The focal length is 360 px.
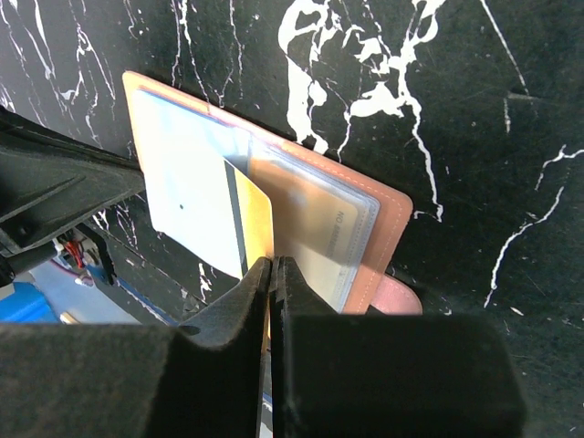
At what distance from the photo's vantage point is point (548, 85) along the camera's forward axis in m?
0.09

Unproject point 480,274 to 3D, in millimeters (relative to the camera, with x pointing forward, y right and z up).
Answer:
(130, 69, -19)

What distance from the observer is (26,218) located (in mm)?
207

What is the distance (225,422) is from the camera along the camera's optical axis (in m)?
0.06

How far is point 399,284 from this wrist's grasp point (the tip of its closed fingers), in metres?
0.06

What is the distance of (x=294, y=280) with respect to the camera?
0.11 m

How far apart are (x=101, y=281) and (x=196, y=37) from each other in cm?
35.1

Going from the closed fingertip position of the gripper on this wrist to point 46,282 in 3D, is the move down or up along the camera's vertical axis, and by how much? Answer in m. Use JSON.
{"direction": "down", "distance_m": 0.090}

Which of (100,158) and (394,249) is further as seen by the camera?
(100,158)

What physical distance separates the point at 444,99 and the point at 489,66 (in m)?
0.01

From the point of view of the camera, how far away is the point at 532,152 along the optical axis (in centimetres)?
10.2

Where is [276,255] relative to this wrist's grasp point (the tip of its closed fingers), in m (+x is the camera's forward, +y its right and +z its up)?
(0.032, 0.000, 0.000)

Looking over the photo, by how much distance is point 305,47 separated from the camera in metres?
0.13

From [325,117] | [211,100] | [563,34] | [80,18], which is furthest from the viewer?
[80,18]

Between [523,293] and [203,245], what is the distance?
163mm

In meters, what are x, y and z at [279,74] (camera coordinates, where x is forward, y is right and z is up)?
(0.138, -0.005, 0.057)

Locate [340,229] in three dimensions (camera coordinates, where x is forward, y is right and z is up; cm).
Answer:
(14.9, 2.0, -0.3)

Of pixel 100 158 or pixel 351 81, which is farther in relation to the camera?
pixel 100 158

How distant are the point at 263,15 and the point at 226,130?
50 millimetres

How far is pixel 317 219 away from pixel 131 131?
0.454ft

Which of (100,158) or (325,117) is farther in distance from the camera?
(100,158)

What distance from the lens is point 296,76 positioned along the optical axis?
0.13 meters

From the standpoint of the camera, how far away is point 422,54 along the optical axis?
4.17 inches

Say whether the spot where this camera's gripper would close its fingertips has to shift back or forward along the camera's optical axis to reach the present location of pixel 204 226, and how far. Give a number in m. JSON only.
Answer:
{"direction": "forward", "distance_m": 0.057}

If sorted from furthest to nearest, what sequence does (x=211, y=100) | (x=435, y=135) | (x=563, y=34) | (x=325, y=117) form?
(x=211, y=100)
(x=325, y=117)
(x=435, y=135)
(x=563, y=34)

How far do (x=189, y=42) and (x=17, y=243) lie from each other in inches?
5.86

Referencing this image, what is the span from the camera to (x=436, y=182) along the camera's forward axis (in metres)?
0.12
